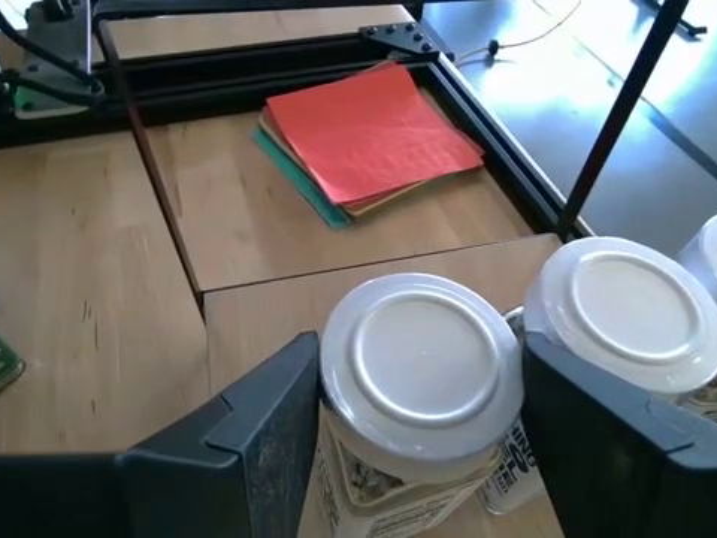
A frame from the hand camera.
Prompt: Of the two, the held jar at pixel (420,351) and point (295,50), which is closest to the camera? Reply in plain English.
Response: The held jar at pixel (420,351), by the look of it.

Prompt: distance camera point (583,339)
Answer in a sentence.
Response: I'd say 108 millimeters.

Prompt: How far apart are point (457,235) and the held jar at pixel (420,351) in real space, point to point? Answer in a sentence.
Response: That's roughly 239 millimeters.

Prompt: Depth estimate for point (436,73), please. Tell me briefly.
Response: Looks like 427 millimeters.

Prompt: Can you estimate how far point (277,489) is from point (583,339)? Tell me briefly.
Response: Roughly 74 millimeters in a straight line.

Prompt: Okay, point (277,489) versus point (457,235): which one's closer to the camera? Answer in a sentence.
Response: Point (277,489) is closer.

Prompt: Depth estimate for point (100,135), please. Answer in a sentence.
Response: I'd estimate 384 millimeters.

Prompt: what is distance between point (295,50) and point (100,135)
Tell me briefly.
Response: Roughly 180 millimeters in a straight line.

